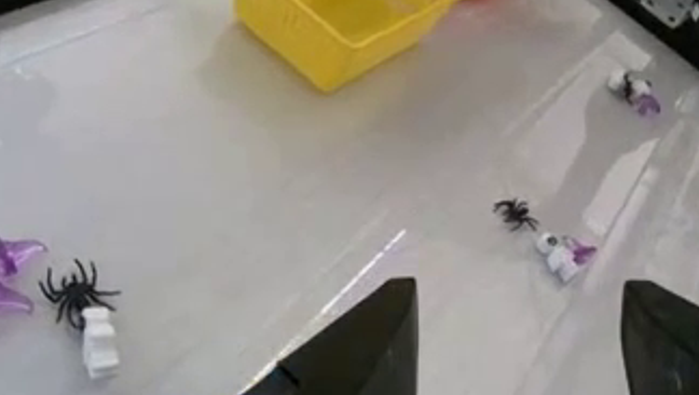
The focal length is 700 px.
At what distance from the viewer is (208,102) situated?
447 mm

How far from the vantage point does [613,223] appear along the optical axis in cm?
51.0

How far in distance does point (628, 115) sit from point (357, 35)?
0.27m

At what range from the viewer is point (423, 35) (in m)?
0.55

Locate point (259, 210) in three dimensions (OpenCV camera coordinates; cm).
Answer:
(-4.9, 0.7, 40.9)

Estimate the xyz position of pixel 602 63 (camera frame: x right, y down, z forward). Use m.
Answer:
(0.250, -0.132, 0.660)

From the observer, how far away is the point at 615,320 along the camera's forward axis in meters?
0.45

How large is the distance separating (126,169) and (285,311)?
0.380 feet

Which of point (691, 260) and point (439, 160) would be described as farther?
point (691, 260)

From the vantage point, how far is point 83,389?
1.049 ft

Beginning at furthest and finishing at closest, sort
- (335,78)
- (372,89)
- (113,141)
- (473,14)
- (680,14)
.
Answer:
(680,14) → (473,14) → (372,89) → (335,78) → (113,141)

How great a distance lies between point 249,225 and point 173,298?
6.2 cm

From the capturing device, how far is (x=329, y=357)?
3.09 inches

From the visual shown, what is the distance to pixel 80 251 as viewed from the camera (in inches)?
14.13

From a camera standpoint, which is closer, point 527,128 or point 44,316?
point 44,316

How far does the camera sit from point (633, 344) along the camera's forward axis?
93mm

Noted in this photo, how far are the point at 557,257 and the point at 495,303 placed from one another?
6.6cm

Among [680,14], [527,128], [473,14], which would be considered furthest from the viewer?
[680,14]

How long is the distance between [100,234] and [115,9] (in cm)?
17.3

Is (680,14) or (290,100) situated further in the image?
(680,14)

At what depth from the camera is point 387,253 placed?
1.377ft

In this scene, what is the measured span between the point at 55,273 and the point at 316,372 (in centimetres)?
30.3

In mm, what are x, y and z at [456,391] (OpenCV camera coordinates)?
(59, 105, 376)
